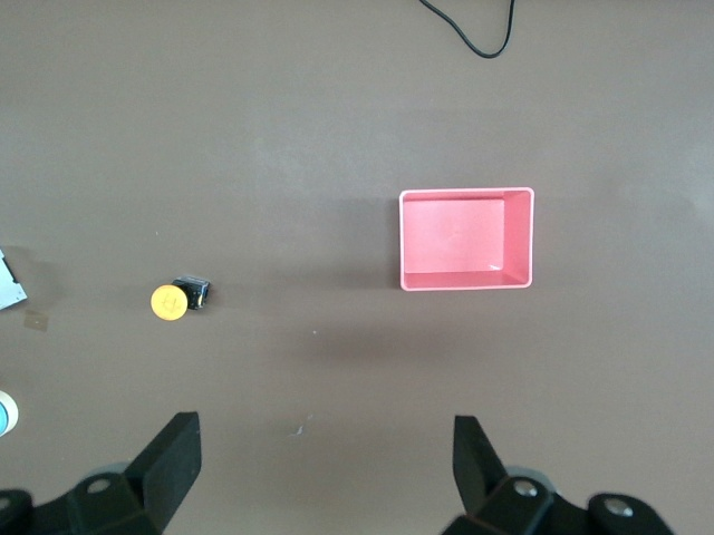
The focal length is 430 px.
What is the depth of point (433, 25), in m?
0.503
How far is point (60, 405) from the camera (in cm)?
55.2
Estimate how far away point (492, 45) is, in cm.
50.7
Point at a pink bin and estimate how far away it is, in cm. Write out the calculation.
Position in the image: (466, 239)
Opposite edges: (401, 240), (531, 237)
Apparent span = sqrt((531 - 401)**2 + (240 - 237)**2) = 130 px
Actual span ~ 15.0 cm
Distance from the camera = focal length * actual span / apparent span = 430 * 15.0 / 130 = 49.6 cm
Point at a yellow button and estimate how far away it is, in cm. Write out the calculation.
Position in the image: (170, 301)
Opposite edges: (169, 284), (169, 320)
Apparent span = 320 - 284 = 36 px
Actual span ~ 3.9 cm
Distance from the camera = focal length * actual span / apparent span = 430 * 3.9 / 36 = 46.6 cm
